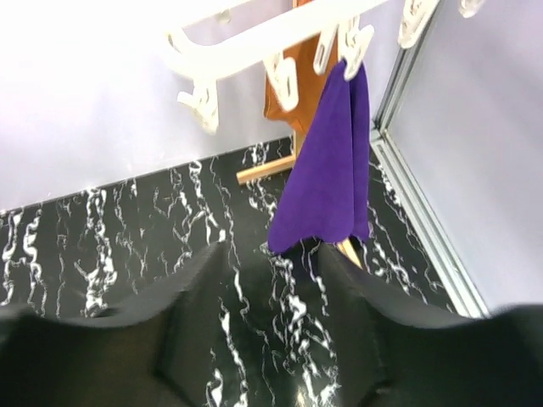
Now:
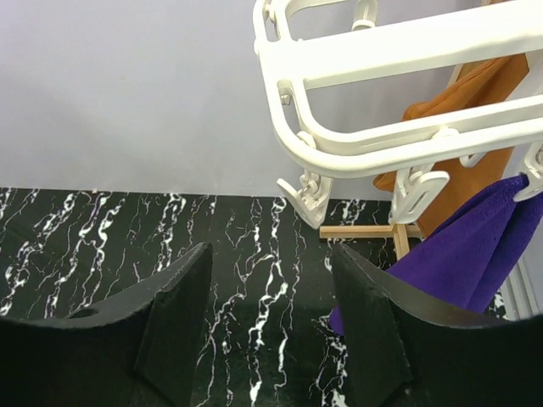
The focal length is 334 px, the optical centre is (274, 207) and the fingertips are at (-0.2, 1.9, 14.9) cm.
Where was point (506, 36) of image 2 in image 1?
out of view
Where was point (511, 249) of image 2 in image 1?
[361, 119]
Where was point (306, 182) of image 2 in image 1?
[198, 97]
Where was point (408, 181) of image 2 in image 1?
[275, 74]
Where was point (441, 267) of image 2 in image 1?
[324, 151]
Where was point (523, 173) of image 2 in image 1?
[342, 56]
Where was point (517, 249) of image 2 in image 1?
[365, 117]
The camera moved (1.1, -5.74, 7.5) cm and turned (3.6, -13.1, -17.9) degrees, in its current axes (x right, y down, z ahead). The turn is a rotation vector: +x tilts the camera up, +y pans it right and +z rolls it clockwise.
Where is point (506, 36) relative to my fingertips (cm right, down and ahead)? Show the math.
Same point in image 1: out of view, so can't triangulate
Depth ≈ 15.8 cm
Right of the camera ≈ 11.1 cm
Down from the camera ≈ -8.2 cm
Offset = (right, down, depth) - fingertips = (11.1, -8.2, 15.8) - (-0.2, 1.9, 14.9) = (11.3, -10.1, 0.9) cm
Between the fingers? no
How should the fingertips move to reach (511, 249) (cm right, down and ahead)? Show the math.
Same point in image 1: (361, 119)
Lens distortion: small
Corrected for the turn = (361, 119) rotated by (-3.6, 13.1, 17.9) degrees = (469, 179)
Parallax in y = 179 - 249 = -70 px
Pixels from centre = 179 - 207 = -28 px
Depth = (focal length · move down - pixels from centre · move ahead) / parallax = (334 · (-5.74) - (-28) · 7.5) / (-70) = (-1917.16 - (-210)) / (-70) = -1707.16 / (-70) = 24.4 cm
Right of the camera ≈ 17.6 cm
Down from the camera ≈ 3.2 cm
Offset = (right, down, depth) - fingertips = (17.6, 3.2, 24.4) - (-0.2, 1.9, 14.9) = (17.8, 1.3, 9.5) cm
Between the fingers? no
